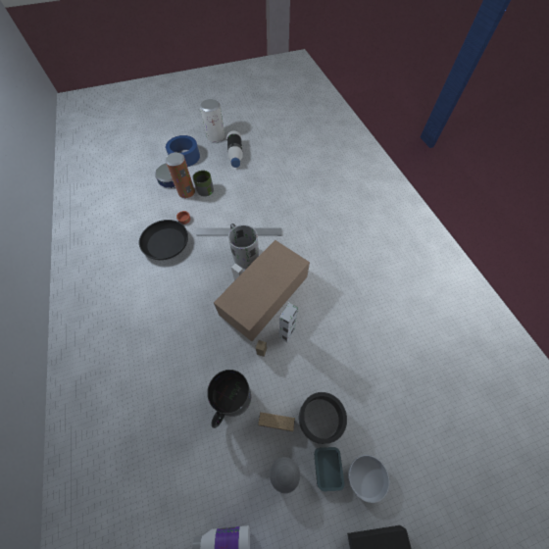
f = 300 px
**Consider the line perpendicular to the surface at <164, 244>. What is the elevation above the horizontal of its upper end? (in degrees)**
90

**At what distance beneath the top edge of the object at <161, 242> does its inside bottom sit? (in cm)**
2.2

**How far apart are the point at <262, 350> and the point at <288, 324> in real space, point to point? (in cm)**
9.4

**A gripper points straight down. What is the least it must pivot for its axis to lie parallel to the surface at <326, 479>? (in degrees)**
90

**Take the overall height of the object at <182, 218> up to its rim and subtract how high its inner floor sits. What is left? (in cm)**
1.3

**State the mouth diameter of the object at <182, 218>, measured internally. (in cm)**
3.4

